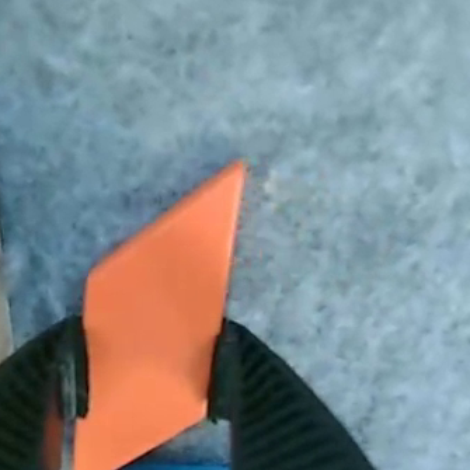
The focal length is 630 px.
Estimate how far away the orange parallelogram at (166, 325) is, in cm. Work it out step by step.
Actual size ~ 2.5 cm
Edge pixels: (83, 312), (217, 333)
Size in pixels = sqrt((217 - 83)**2 + (333 - 312)**2) = 136 px
Depth = focal length * actual size / size in pixels = 630 * 2.5 / 136 = 11.6 cm
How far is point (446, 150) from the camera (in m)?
0.109
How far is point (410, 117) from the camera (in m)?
0.108
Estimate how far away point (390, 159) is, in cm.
11.0
